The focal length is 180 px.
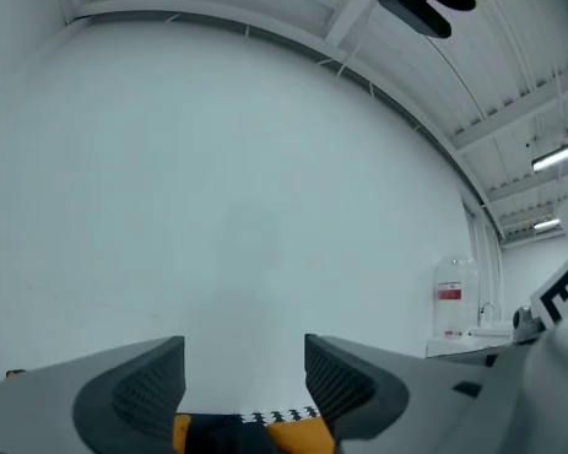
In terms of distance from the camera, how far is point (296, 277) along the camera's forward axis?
593mm

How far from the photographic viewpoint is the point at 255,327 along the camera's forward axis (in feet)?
1.604

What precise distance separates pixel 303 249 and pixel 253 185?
0.898 ft

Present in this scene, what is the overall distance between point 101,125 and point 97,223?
1.247 ft

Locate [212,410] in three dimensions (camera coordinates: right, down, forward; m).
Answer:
(-0.178, 0.527, 0.354)

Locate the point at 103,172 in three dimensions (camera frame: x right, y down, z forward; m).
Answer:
(-0.532, -0.188, 0.395)

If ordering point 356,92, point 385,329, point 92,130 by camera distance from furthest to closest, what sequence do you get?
point 356,92
point 385,329
point 92,130

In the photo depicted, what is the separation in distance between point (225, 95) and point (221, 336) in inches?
35.82

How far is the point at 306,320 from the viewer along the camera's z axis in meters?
0.568

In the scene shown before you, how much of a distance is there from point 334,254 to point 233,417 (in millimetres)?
636

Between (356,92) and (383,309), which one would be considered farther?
(356,92)

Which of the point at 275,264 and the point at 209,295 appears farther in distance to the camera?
the point at 275,264

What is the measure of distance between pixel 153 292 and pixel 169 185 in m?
0.317

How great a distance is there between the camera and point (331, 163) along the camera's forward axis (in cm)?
82.7

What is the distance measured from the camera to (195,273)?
454mm

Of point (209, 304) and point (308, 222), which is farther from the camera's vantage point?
point (308, 222)

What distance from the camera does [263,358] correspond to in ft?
1.541

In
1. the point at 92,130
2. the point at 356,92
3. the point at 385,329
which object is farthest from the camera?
the point at 356,92

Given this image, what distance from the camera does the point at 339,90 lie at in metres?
1.130

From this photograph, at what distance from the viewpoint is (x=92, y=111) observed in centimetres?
41.1

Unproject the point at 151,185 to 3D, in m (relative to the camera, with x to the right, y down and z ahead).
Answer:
(-0.384, -0.133, 0.458)

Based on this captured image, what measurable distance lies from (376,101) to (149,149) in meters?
1.685

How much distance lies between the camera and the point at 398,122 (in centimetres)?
145.3
